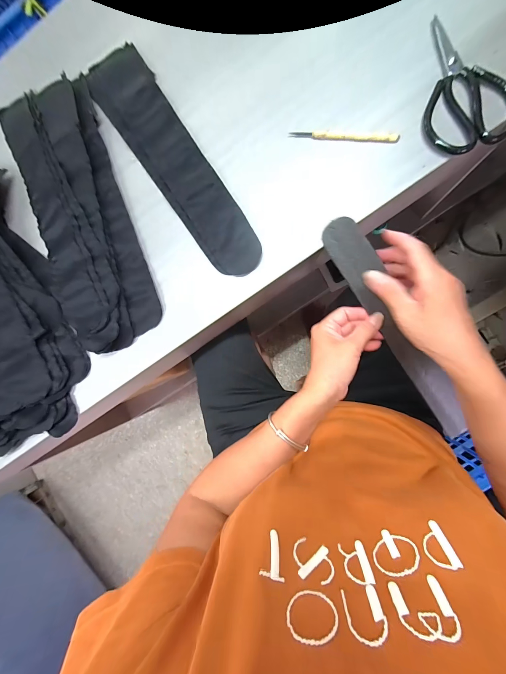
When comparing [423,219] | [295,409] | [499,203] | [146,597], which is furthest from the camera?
[499,203]

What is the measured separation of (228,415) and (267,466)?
0.597 ft

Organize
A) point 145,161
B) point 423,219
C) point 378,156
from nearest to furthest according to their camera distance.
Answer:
point 378,156
point 145,161
point 423,219

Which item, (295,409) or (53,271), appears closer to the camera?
(295,409)

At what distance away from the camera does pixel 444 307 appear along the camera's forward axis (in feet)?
0.89

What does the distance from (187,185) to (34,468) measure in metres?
1.42

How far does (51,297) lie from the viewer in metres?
0.43

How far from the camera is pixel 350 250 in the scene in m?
0.33

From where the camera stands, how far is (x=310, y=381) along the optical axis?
0.33 m

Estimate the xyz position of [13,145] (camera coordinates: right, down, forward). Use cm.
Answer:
(-40.6, -32.5, 46.3)

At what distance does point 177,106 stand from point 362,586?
604 mm

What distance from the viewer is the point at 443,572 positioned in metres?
0.18

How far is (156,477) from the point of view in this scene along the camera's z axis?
45.06 inches

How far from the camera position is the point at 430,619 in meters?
0.16

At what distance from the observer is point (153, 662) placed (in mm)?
166

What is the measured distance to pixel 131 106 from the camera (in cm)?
42.5

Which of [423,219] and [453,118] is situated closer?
[453,118]

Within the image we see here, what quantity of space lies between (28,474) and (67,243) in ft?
4.04

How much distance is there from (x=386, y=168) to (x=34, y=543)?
146.8 centimetres

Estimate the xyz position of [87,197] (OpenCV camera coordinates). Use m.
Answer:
(-0.253, -0.212, 0.417)

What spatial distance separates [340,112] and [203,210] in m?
0.23

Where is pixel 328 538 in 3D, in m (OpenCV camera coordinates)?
(0.062, 0.166, 0.226)

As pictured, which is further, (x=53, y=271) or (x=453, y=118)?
(x=53, y=271)
